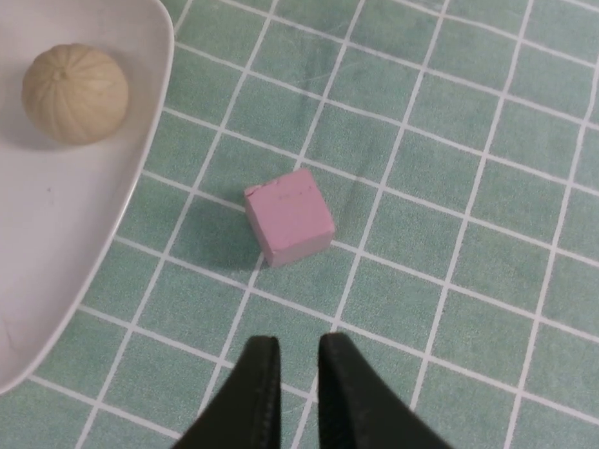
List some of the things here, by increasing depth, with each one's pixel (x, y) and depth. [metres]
1. pink cube: [290, 218]; 0.290 m
2. beige pumpkin: [75, 94]; 0.294 m

